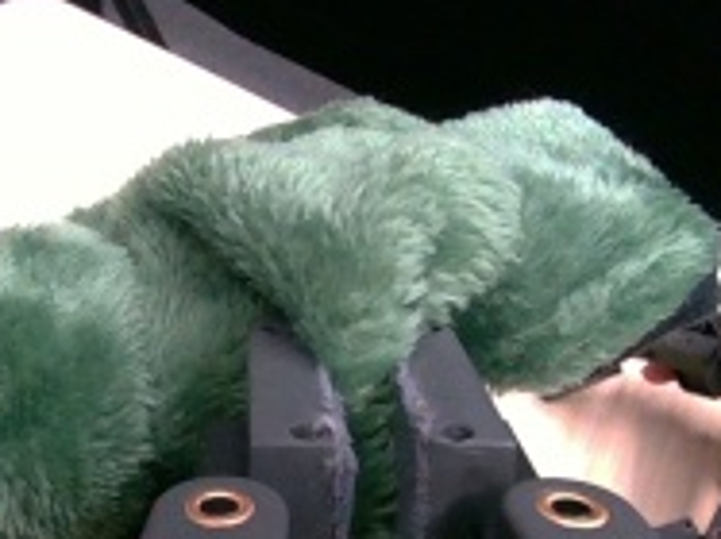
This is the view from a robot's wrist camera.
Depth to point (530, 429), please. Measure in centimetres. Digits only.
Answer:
40.9
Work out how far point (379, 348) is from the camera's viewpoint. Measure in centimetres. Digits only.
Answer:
9.2
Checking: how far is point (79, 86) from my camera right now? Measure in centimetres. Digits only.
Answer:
51.8
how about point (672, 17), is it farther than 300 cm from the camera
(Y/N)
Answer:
N
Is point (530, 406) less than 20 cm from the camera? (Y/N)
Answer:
N
